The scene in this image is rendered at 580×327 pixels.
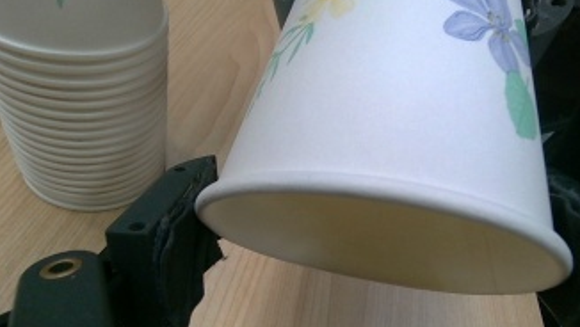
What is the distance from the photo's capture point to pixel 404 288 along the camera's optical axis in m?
0.215

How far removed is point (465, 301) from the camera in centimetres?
21.9

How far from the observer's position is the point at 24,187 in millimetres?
206

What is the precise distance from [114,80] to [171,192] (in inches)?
3.74

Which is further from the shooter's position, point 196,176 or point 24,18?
point 24,18

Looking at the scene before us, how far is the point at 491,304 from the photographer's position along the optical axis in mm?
222

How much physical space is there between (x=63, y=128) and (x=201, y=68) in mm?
159

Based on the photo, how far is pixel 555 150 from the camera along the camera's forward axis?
40.3cm

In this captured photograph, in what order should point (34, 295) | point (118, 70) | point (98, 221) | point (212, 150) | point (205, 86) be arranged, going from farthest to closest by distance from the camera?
point (205, 86) → point (212, 150) → point (98, 221) → point (118, 70) → point (34, 295)

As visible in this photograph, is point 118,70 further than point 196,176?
Yes

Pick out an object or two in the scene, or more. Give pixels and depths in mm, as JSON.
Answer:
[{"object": "cup", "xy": [404, 130], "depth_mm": 52}]

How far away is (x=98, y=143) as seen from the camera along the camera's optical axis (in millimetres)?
173

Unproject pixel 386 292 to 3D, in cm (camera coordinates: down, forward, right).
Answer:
(7.3, 21.1, 5.5)

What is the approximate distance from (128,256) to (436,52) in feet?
0.199

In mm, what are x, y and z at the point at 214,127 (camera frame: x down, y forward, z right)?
(-25, 268, -51)

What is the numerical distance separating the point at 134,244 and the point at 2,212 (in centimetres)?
17.1

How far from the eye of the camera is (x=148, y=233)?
2.65 inches

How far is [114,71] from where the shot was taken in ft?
0.497
